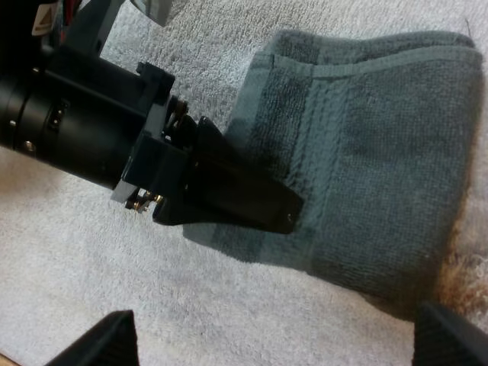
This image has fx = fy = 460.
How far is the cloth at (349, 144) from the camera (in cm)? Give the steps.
Physical size ~ 15.4 cm
Edge pixels: (305, 270), (388, 37)
Size in the image = sqrt((388 - 305)**2 + (270 - 37)**2) = 247 px
Distance = focal length * physical size / size in the image = 460 * 15.4 / 247 = 28.7 cm
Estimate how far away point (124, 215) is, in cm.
35.6
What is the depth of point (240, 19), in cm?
33.3
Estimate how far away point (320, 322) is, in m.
0.291
